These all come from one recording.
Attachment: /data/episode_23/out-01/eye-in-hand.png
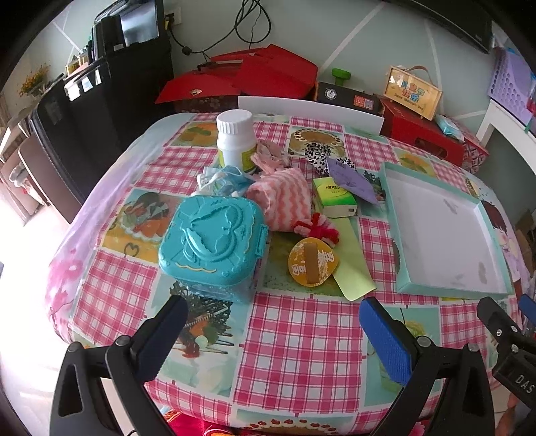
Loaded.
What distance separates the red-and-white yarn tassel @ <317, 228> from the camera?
around 0.222 metres
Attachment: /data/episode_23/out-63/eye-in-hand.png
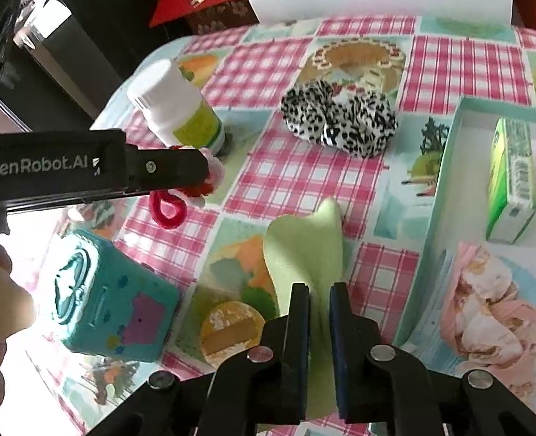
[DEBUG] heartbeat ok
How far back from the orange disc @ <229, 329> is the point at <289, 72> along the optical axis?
around 0.131 metres
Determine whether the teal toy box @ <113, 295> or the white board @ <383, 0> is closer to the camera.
the teal toy box
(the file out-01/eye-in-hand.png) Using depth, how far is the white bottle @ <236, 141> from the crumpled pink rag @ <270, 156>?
around 0.060 metres
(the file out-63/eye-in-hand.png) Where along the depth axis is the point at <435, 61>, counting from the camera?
around 0.248 metres
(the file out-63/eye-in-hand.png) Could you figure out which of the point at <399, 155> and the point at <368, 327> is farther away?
the point at <399, 155>
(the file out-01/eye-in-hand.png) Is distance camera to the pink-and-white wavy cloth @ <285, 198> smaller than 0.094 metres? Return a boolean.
false
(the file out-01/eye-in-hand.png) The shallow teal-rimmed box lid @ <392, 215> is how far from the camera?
around 0.244 metres
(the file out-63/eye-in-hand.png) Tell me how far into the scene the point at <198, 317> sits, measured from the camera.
around 0.227 metres
